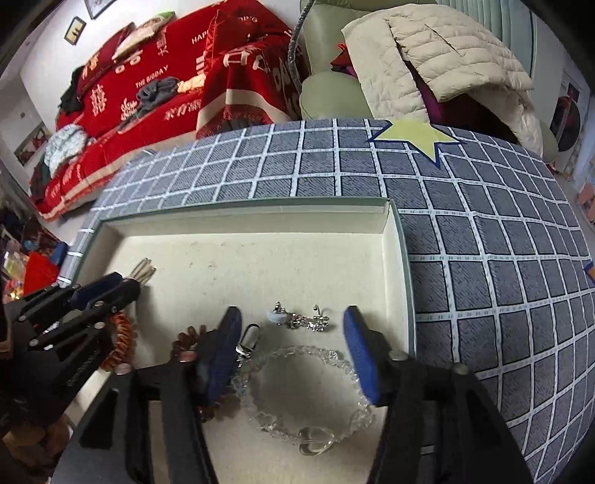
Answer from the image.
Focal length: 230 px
Is the point at (292, 368) at less than 0.21 m from the camera?
Yep
Give me the depth of the point at (422, 276). I need it in meters.
0.136
So which is further, the point at (176, 194) or the point at (430, 300)?
point at (176, 194)
If I'm looking through this camera, how far away is the point at (370, 382) (meters)?
0.070
the depth at the point at (281, 315) (meters)?
0.132
Need depth of the point at (244, 391) from the camera. I need it in meters.
0.116
